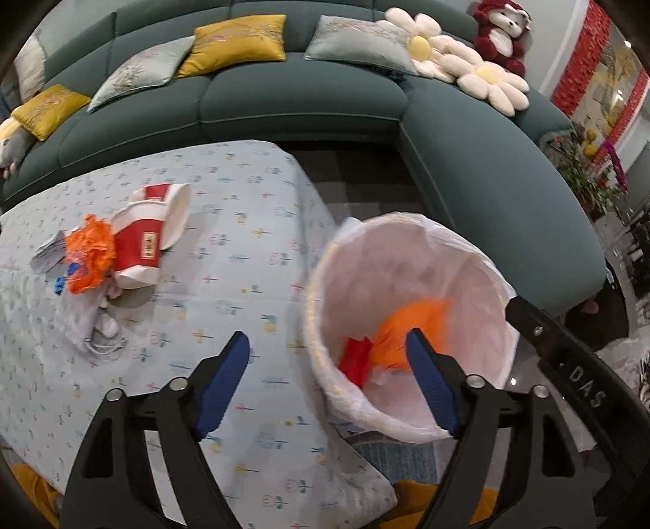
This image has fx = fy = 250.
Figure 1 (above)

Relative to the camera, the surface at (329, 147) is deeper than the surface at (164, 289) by 850mm.
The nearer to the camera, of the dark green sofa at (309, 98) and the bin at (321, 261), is the bin.
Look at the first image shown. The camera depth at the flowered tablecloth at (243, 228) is 288mm.
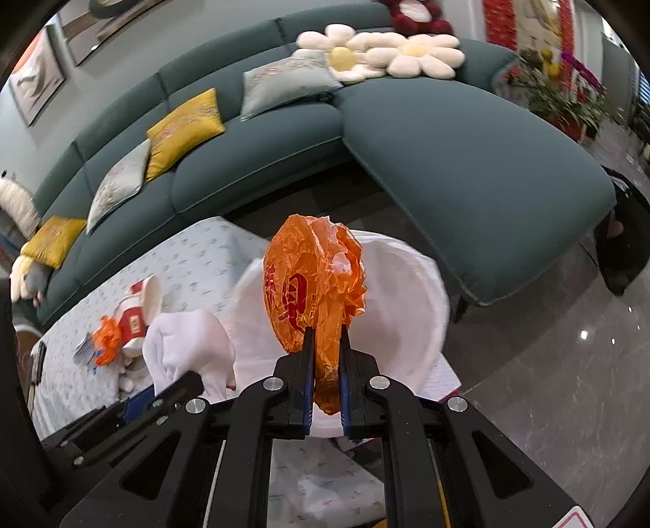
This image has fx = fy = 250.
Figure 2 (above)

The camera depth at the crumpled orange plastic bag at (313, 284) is 130mm.
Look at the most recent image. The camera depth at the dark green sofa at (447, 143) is 512mm.
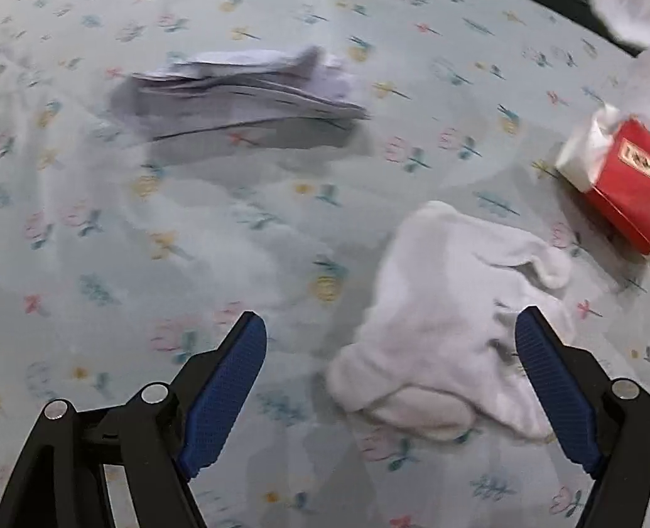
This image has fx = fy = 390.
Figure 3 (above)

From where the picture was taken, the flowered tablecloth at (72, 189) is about 169mm away.
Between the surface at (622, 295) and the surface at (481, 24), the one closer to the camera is the surface at (622, 295).
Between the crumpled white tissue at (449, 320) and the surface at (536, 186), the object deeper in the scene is the surface at (536, 186).
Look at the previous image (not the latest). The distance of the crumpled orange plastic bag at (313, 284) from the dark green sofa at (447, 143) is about 589mm.
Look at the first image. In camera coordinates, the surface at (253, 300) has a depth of 246mm.
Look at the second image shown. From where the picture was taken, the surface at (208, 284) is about 371mm away.
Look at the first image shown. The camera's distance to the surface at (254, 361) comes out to 215mm.
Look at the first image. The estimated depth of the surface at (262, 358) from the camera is 218mm.
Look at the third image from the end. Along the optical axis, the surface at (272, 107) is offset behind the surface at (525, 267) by 253mm.
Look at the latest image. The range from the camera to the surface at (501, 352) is 153mm.
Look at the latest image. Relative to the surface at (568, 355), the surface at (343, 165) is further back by 97mm.
